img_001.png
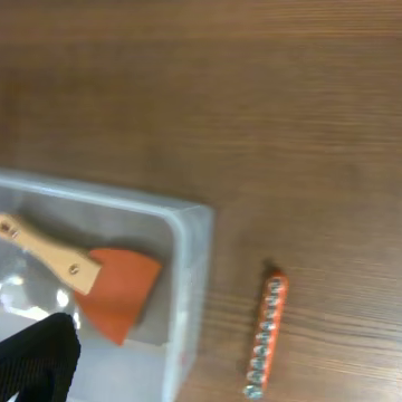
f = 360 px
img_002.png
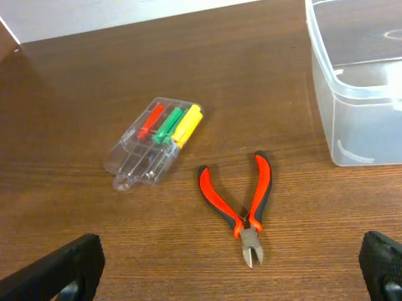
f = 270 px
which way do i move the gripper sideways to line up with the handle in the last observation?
right
